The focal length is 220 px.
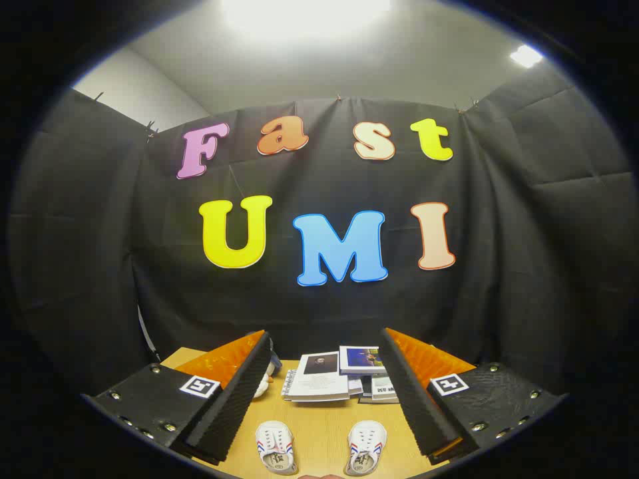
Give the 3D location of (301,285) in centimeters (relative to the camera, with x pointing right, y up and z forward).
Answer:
(-6.9, -20.4, 82.3)

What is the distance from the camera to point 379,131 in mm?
885

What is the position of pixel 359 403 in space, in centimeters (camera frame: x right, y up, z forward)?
(11.2, -55.3, 45.9)

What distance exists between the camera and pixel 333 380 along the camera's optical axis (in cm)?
48.4

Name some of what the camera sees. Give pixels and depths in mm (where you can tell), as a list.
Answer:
- table (319, 436)
- books (336, 376): 507 mm

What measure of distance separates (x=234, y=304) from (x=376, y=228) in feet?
2.236

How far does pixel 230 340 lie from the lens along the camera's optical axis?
0.818 metres

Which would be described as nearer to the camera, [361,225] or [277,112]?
[361,225]

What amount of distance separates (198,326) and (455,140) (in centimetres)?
162.9

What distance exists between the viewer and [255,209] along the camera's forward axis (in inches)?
34.16

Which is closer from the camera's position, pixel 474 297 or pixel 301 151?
pixel 474 297

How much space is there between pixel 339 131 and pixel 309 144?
0.522 feet

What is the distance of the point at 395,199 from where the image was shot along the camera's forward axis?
0.830 m

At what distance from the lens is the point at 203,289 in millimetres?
853

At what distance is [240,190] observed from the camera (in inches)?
34.97

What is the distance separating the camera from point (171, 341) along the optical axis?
2.727 ft

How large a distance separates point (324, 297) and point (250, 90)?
193.7 cm
